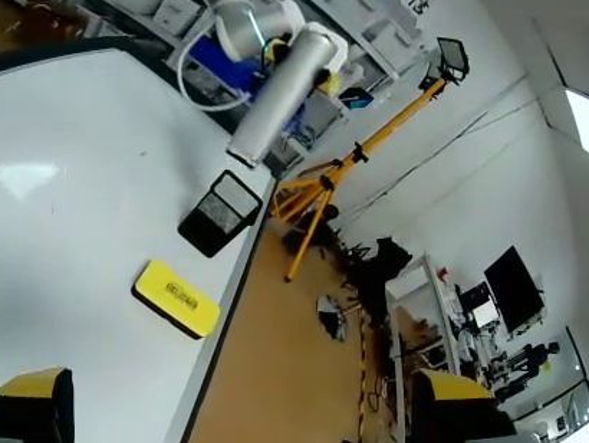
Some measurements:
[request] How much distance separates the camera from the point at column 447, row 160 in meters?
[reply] ~2.48 m
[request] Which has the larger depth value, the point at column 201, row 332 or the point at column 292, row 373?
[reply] the point at column 292, row 373
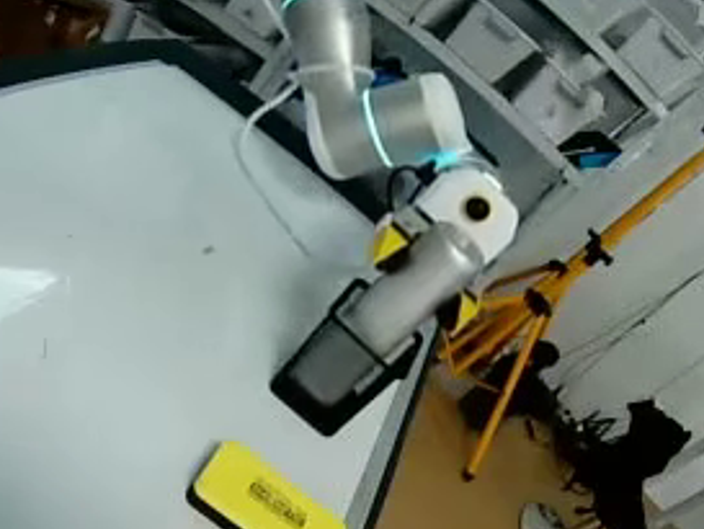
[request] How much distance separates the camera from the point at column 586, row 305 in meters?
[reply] ~2.51 m
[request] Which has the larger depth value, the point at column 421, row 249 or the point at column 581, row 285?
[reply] the point at column 581, row 285
